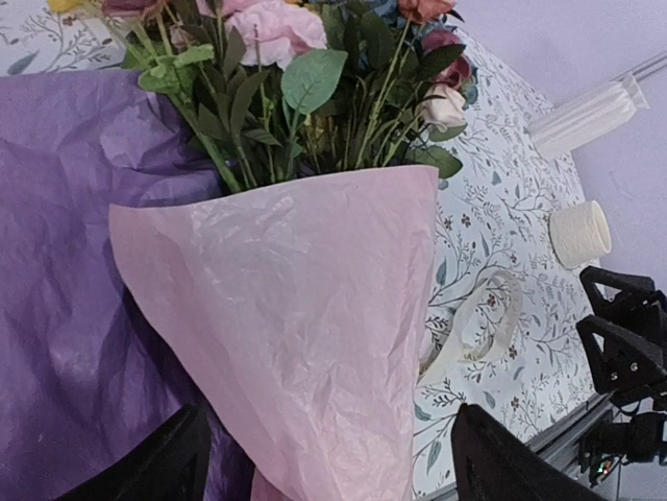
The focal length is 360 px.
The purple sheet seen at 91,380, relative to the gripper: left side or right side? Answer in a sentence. The purple sheet seen at 91,380 is positioned to the gripper's left.
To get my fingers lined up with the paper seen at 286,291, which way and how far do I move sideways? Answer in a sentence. The side offset from the fingertips to the paper seen at 286,291 works out to 2.5 centimeters to the left.
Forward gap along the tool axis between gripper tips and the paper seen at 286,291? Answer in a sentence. The approach depth from the fingertips to the paper seen at 286,291 is about 10.1 centimeters.
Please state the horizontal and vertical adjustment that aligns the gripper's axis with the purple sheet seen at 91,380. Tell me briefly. Move 12.8 centimeters to the left and 4.2 centimeters down.
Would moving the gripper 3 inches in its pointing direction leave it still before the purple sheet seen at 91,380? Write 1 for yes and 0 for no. 0
